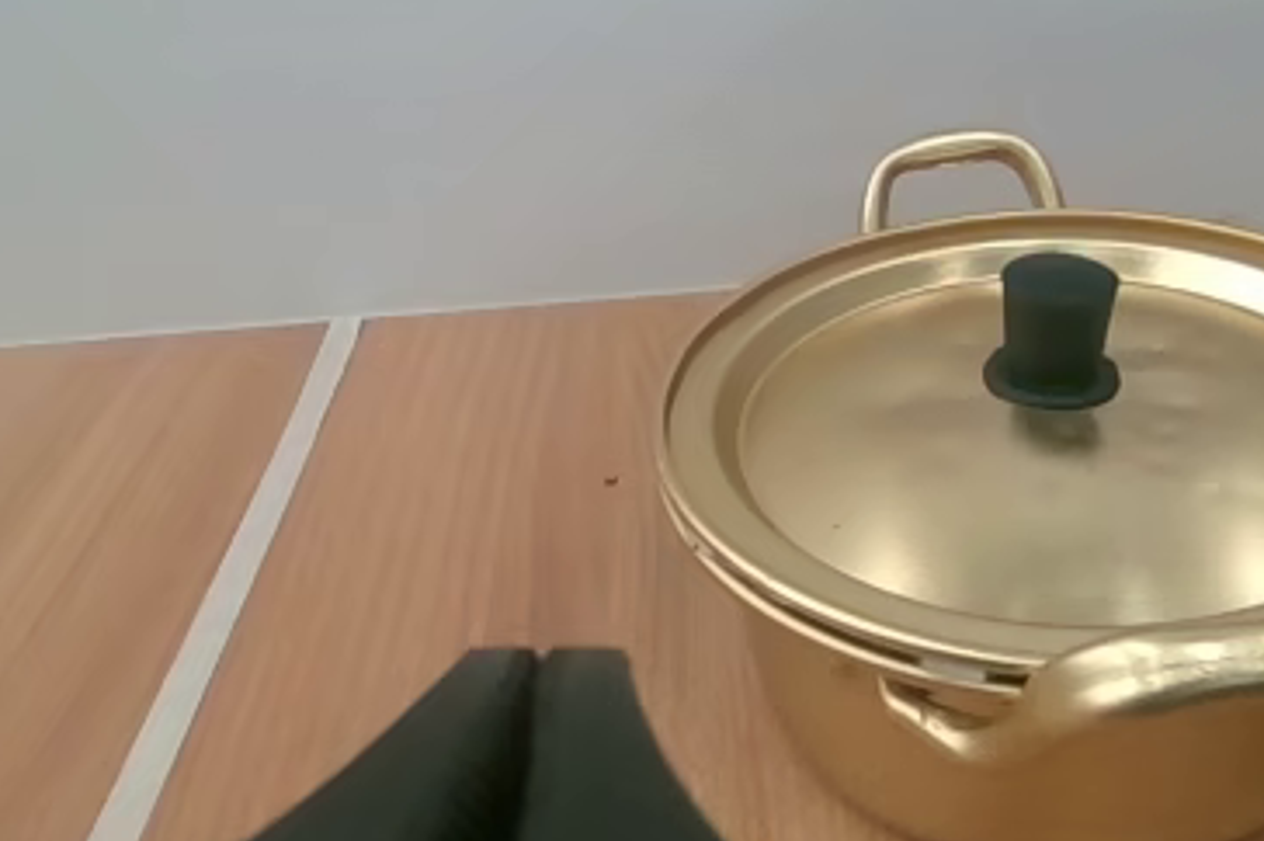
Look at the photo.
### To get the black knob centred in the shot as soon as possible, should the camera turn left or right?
right

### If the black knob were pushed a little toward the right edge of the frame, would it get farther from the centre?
yes

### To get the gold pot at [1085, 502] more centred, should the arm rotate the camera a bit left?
no

